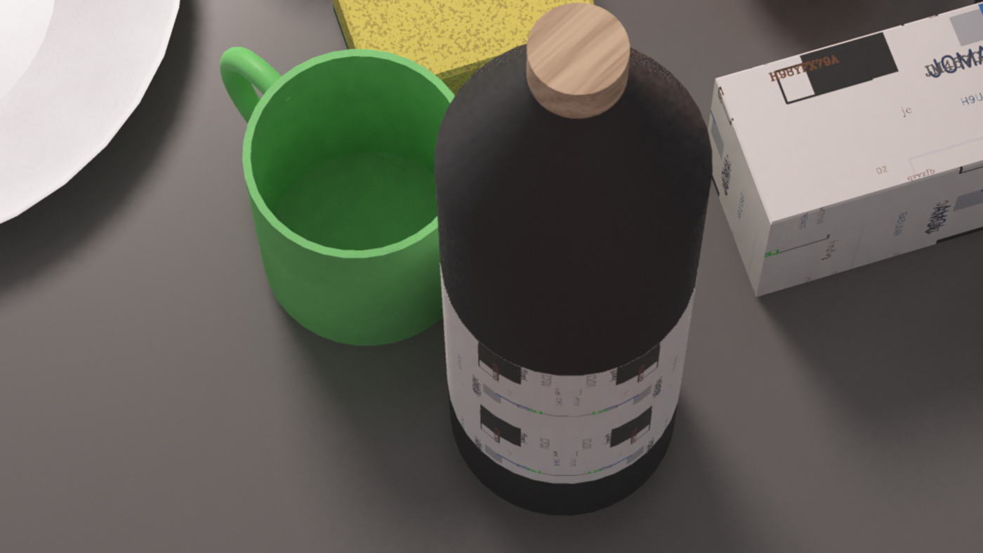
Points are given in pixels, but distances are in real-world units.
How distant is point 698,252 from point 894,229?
19.9 cm

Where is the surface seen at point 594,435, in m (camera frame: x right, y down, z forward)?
(0.036, 0.056, 1.034)

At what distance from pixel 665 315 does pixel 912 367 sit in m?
0.213

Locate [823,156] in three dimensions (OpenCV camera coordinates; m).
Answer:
(0.125, -0.045, 1.094)

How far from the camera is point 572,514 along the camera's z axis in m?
1.118

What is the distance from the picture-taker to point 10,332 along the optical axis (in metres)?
1.149

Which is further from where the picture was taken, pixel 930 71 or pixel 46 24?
pixel 46 24

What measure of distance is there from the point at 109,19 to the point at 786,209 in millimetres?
295

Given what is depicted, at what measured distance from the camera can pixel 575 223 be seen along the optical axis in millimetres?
887

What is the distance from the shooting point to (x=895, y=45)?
1111 mm

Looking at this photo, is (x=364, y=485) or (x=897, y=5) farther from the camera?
(x=897, y=5)

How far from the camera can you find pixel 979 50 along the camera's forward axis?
1110 mm

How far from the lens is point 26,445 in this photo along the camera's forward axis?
3.711 feet

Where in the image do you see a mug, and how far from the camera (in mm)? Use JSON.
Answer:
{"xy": [345, 189], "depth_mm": 1167}

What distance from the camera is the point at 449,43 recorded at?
1.156 meters

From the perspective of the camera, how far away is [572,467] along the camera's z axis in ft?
3.490

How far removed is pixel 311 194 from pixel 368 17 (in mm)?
74

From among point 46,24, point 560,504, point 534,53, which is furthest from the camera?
point 46,24
